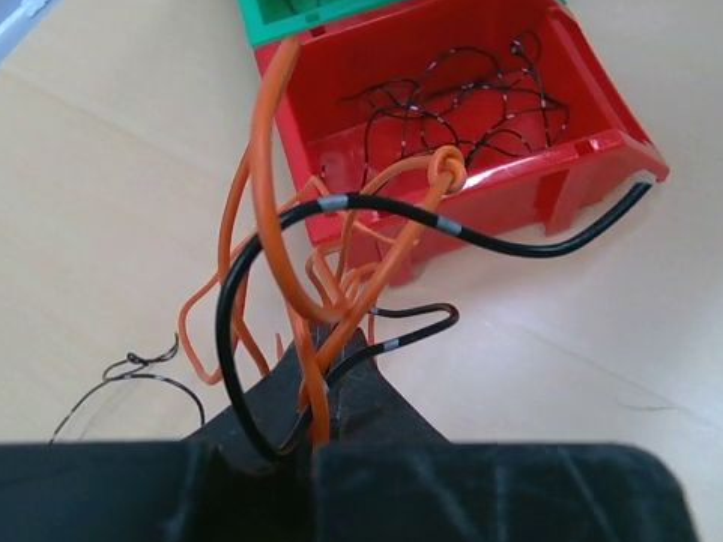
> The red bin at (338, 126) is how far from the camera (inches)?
14.0 inches
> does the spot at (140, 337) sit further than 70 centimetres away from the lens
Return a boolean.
false
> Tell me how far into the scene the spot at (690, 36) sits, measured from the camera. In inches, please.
14.1 inches
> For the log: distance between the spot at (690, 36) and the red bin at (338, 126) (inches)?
8.8 inches
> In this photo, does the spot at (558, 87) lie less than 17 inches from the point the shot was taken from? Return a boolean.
true
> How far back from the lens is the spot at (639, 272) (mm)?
306 millimetres
